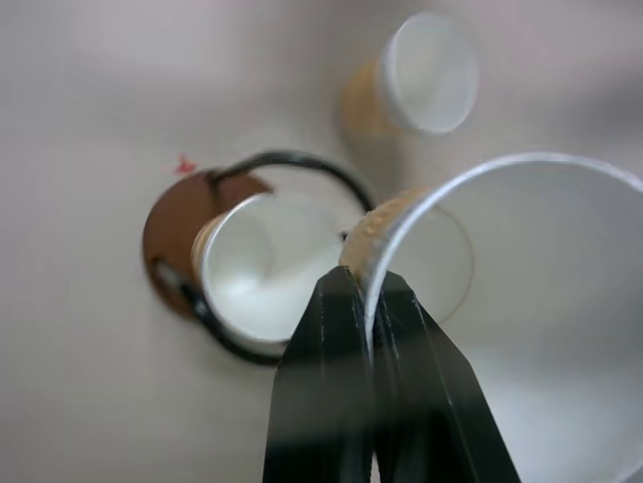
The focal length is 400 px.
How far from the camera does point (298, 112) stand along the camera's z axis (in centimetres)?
30.3

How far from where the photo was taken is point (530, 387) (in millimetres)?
111

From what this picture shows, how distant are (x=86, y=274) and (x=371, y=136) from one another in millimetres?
213

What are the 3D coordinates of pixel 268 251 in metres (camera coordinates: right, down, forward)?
(-0.034, 0.007, 0.279)

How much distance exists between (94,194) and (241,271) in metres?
0.103

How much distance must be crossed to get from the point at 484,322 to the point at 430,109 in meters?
0.188

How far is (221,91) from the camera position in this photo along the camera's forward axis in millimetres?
276

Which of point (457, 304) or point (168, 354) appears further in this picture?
point (168, 354)

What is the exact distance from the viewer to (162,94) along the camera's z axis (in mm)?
259

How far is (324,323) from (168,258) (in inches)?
8.41

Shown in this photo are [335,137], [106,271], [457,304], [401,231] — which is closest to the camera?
[401,231]

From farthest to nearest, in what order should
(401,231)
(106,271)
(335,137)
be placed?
(335,137)
(106,271)
(401,231)

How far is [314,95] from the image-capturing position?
31.0 centimetres

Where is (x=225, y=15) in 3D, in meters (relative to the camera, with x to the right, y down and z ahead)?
(-0.064, -0.159, 0.276)

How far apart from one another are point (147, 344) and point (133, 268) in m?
0.051

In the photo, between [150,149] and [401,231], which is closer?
[401,231]

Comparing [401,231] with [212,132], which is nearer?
[401,231]

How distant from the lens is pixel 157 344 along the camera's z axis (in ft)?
0.856

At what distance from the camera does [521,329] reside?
0.399ft

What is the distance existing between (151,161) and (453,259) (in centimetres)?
20.4

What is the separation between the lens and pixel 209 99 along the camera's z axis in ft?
0.894

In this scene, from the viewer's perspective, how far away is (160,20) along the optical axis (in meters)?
0.256

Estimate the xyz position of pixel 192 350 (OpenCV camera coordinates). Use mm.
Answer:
(-85, 75, 271)
